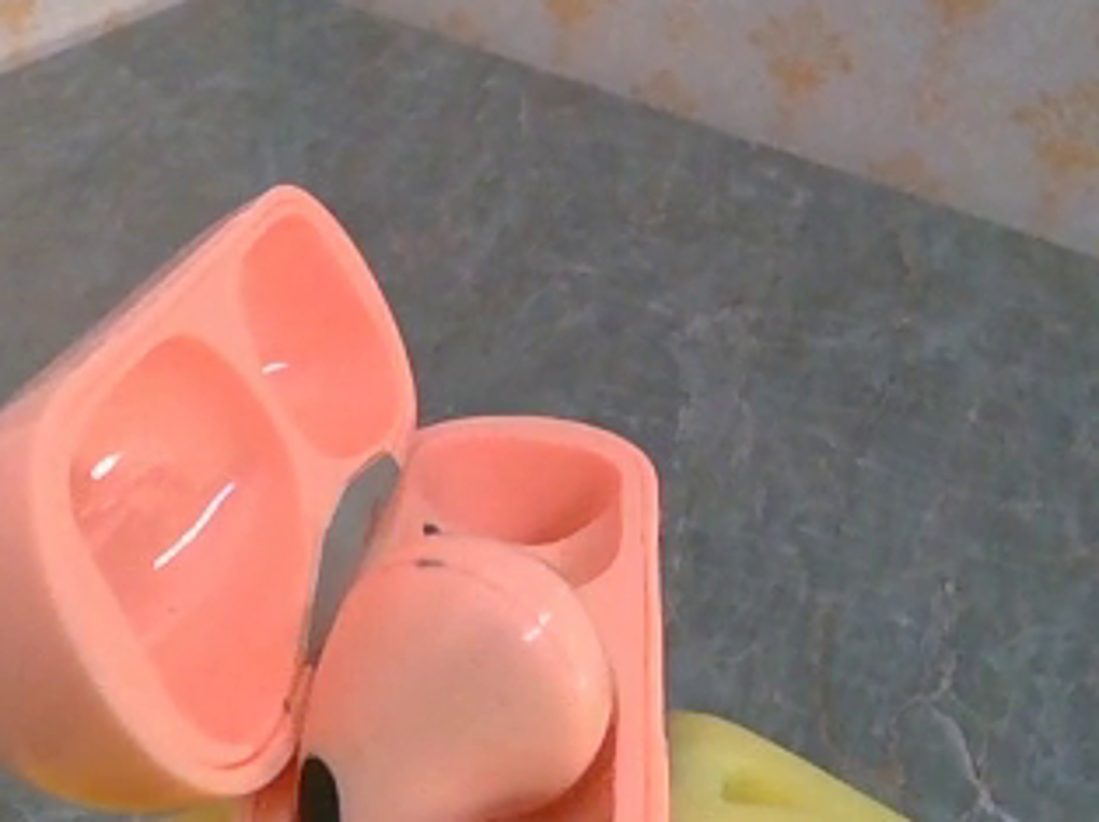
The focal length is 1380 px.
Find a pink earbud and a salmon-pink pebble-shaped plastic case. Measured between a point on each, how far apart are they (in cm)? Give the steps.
Pink earbud: at (460, 694), depth ≈ 6.4 cm
Salmon-pink pebble-shaped plastic case: at (71, 606), depth ≈ 5.6 cm
Gap across the image ≈ 1.7 cm
Depth gap = 6.4 − 5.6 = 0.8 cm
Distance = √(gap across the image² + depth gap²) = √(1.7² + 0.8²) = 1.9 cm
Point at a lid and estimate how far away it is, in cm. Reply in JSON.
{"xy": [173, 676], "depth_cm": 6.3}
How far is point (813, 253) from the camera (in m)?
0.62
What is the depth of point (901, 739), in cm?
39.5
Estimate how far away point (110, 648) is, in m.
0.06
